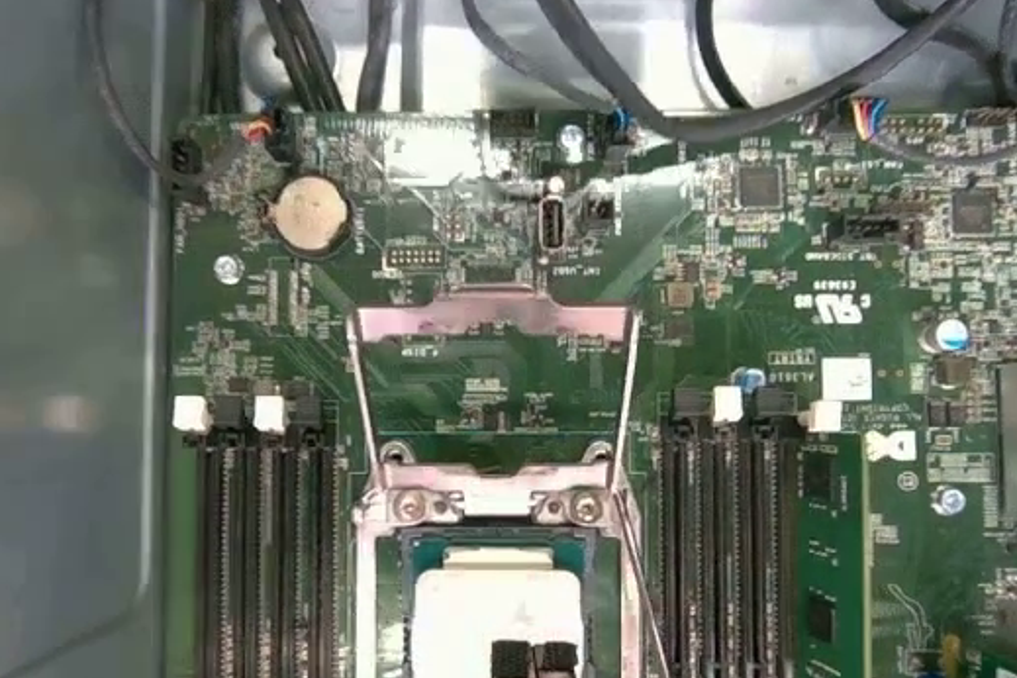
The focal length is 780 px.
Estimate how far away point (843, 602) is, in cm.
18.1
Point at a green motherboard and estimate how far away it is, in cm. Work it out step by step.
Pixel: (755, 334)
Endpoints: (171, 458), (1000, 458)
Apparent span = 1000 − 171 = 829 px
Physical span ≈ 22.3 cm
Depth = focal length × physical span ÷ apparent span = 780 × 22.3 ÷ 829 = 21.0 cm
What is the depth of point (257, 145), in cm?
21.7
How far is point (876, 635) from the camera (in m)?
0.205
